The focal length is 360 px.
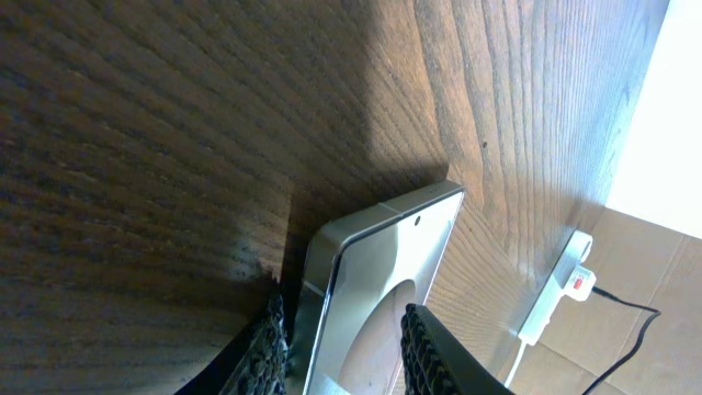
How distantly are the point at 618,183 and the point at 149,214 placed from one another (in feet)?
3.379

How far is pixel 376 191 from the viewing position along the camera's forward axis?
0.113 meters

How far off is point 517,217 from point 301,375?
221 mm

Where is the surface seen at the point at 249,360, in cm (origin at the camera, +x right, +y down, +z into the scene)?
(-1.9, 3.0, 6.5)

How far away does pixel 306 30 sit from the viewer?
0.071m

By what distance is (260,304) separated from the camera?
9.4 centimetres

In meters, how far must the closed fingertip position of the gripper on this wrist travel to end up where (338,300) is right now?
0.008

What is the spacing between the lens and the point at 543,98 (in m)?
0.201

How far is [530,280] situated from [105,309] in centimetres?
49.0

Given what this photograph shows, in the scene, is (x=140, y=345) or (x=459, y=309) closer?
(x=140, y=345)

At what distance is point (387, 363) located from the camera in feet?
0.480

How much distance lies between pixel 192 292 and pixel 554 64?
205 mm

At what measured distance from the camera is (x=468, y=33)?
4.56 inches

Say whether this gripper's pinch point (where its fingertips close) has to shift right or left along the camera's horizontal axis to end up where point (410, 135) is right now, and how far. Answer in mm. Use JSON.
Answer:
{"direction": "right", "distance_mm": 19}

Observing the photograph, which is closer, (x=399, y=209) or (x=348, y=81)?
(x=348, y=81)

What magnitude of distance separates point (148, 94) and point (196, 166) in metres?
0.015

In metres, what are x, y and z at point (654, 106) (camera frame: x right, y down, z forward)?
(0.481, -0.146, 0.565)

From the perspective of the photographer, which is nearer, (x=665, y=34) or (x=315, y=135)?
(x=315, y=135)

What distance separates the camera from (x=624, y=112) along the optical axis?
50.8cm

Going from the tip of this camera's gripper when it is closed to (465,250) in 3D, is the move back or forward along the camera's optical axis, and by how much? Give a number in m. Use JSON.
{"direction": "forward", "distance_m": 0.110}

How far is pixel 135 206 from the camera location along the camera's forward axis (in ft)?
0.198

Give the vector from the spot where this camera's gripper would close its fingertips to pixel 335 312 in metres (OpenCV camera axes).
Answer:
(-0.004, -0.003, 0.000)

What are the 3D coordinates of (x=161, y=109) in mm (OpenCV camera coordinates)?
(-31, -14, 57)

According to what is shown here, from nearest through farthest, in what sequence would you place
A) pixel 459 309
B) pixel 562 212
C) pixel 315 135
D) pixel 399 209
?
pixel 315 135 → pixel 399 209 → pixel 459 309 → pixel 562 212

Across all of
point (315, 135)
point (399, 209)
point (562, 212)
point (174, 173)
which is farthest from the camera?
point (562, 212)

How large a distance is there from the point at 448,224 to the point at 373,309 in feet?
0.153

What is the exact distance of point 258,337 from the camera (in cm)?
7.2
